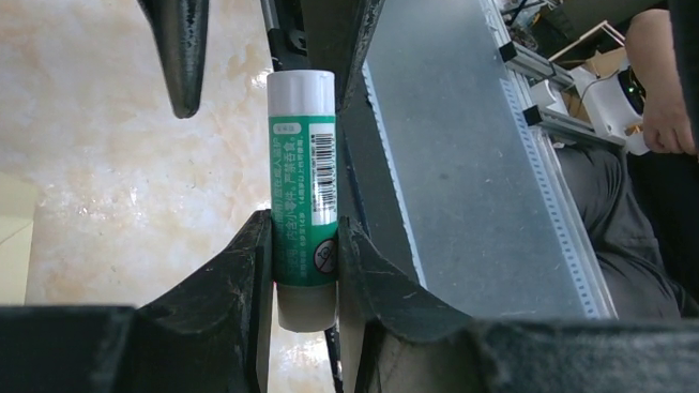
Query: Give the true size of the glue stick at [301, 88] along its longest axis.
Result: 72 millimeters.
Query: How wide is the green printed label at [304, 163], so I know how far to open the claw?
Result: 18 millimeters.
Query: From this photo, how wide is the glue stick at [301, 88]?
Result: 18 millimeters.
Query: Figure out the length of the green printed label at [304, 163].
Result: 46 millimeters.
